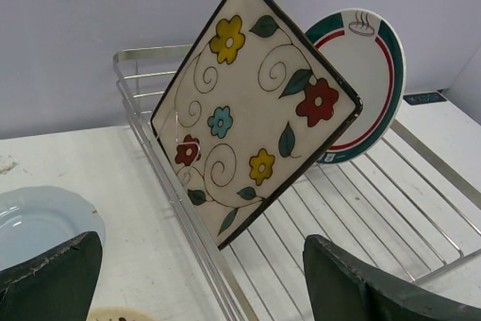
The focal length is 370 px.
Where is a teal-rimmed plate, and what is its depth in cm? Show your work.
Position in the image: (357, 41)
Endpoints: (351, 10), (365, 150)
Size in pixels = √((365 − 351)² + (150 − 10)²) = 141 px
Real size ≈ 17.9 cm
Depth = focal length × real size ÷ size in pixels = 370 × 17.9 ÷ 141 = 47.0 cm
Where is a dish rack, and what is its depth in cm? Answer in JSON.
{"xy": [395, 206], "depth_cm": 52.9}
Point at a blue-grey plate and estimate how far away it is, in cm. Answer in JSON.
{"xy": [14, 227], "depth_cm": 39.6}
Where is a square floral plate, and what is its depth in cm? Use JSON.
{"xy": [255, 104], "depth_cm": 36.5}
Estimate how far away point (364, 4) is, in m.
0.561
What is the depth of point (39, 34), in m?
0.423
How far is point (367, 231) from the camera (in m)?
0.488
